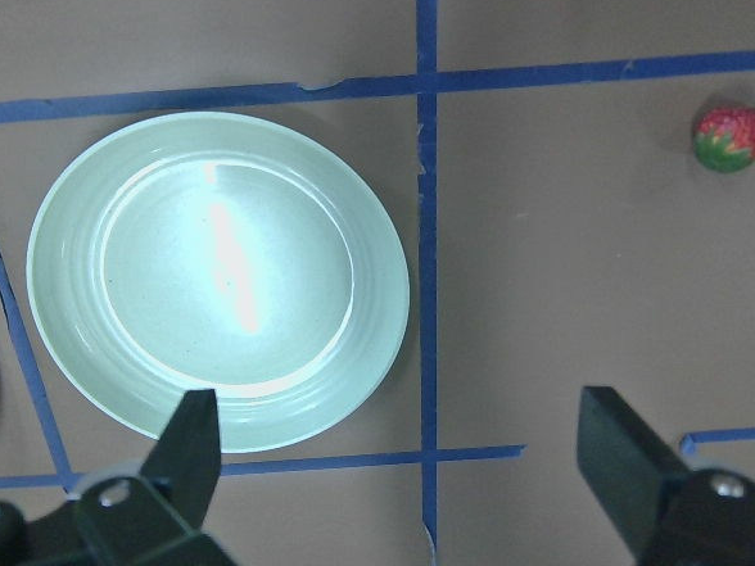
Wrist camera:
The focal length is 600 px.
Operator: What is the two-direction offset between the gripper axis and the plate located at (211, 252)? A rough figure will do.
Robot: Left by 9 cm / up by 1 cm
Operator: The strawberry: offset from the fingertips, in the hand frame? A rough figure will do.
Robot: Right by 16 cm / up by 7 cm / forward by 15 cm
Operator: Does the TCP fall short of the plate after 36 cm along its heading? Write 1 for yes and 0 for no.
Robot: 0
